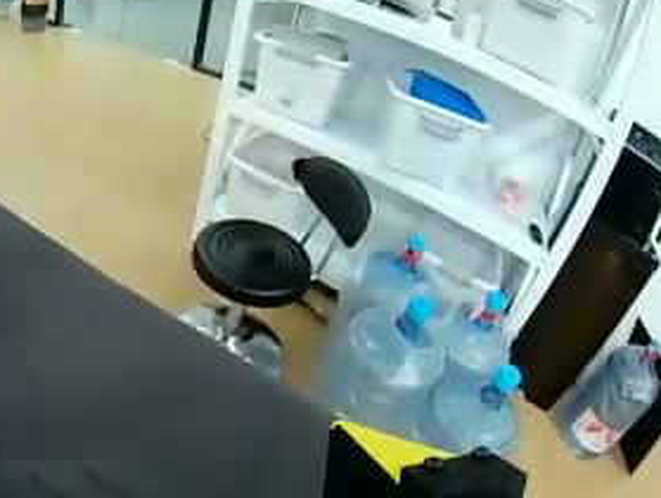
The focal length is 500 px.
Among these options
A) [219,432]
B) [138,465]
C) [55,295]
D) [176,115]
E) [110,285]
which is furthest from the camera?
[176,115]

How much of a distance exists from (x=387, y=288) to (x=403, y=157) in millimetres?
360

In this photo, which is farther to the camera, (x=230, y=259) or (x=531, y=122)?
(x=531, y=122)

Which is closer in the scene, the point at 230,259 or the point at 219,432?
the point at 219,432

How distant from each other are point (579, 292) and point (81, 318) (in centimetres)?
152.5

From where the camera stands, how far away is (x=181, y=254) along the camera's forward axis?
1.742 metres

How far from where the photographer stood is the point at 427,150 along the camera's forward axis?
53.35 inches

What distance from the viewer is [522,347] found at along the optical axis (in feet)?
5.486

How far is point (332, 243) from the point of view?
1.567 metres

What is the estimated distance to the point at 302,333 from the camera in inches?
66.38

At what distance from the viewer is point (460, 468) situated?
8.5cm

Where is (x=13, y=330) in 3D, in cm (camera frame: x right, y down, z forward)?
(-28.1, 7.6, 38.1)

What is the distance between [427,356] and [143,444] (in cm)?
87.6

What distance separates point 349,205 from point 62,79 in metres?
2.414

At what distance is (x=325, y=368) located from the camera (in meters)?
1.252

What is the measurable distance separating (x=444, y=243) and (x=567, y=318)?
521 mm

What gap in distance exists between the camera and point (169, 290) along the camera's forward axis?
5.188ft

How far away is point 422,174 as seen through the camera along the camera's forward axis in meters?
1.408

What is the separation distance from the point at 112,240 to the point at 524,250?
4.542ft

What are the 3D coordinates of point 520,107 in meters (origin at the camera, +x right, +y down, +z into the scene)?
(0.686, -0.467, 1.610)

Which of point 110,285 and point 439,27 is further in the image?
point 439,27

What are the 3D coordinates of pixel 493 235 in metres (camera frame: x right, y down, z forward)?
(0.482, -0.037, 1.405)

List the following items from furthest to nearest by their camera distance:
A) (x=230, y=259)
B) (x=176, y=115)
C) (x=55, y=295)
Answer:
(x=176, y=115) > (x=230, y=259) > (x=55, y=295)
